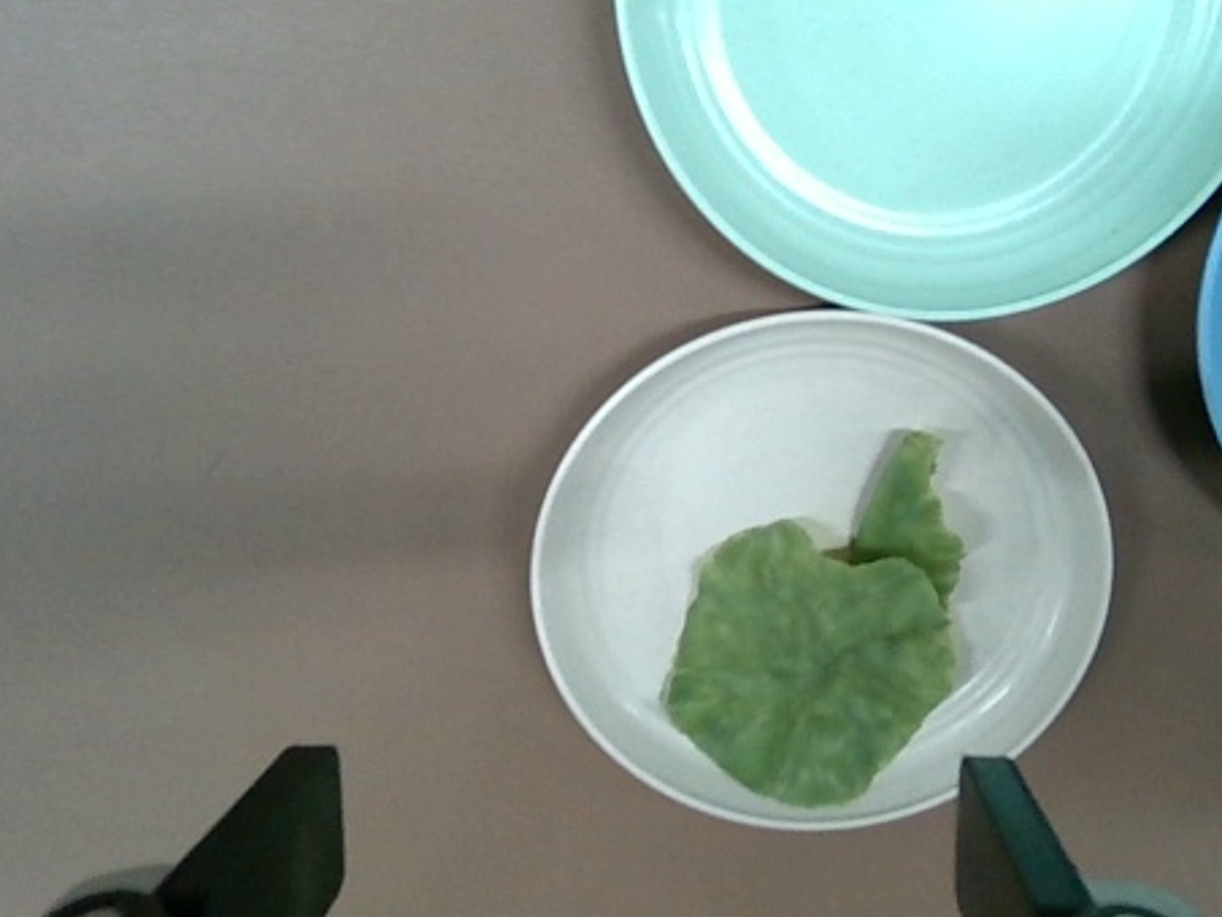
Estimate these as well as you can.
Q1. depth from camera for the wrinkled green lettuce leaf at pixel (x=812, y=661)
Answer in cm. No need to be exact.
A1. 38 centimetres.

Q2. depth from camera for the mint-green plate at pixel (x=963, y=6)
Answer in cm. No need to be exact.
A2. 32 centimetres.

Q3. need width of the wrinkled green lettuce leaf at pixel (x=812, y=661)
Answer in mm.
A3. 96 millimetres.

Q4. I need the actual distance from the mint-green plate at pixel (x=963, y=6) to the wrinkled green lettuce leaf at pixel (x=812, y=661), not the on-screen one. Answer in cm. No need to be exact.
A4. 22 centimetres.

